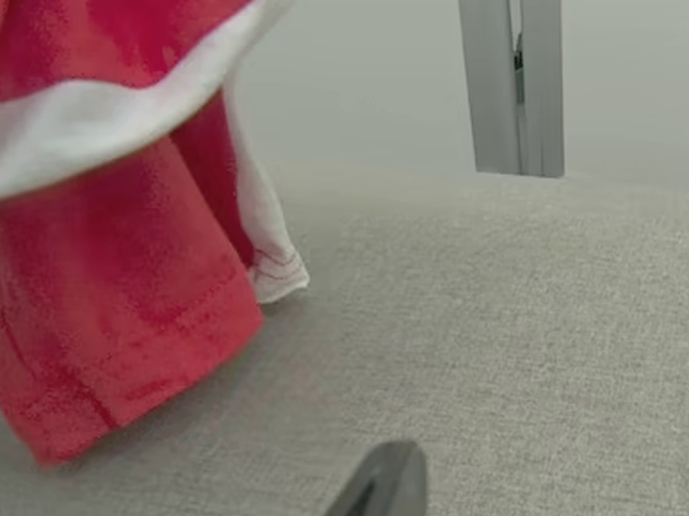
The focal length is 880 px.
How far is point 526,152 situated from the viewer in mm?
728

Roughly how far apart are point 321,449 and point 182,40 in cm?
10.8

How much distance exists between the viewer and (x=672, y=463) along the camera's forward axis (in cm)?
21.7

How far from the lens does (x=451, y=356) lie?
27.5 centimetres

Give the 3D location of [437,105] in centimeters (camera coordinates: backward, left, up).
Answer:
(-73.6, -7.7, 12.1)

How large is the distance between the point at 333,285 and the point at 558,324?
0.086 metres

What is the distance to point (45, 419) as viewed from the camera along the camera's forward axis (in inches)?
9.64

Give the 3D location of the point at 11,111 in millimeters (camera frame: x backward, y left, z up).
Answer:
(-200, 64, 28)

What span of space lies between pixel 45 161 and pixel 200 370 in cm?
7.6

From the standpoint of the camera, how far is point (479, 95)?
2.360 ft

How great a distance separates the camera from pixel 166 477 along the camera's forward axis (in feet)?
0.818

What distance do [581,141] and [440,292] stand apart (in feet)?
1.421

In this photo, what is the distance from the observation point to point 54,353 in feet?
0.795

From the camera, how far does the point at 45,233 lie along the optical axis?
0.237 metres

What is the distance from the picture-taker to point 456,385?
0.262 metres

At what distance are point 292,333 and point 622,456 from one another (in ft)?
0.402

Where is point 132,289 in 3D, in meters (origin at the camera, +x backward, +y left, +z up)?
(-0.249, 0.053, -0.009)
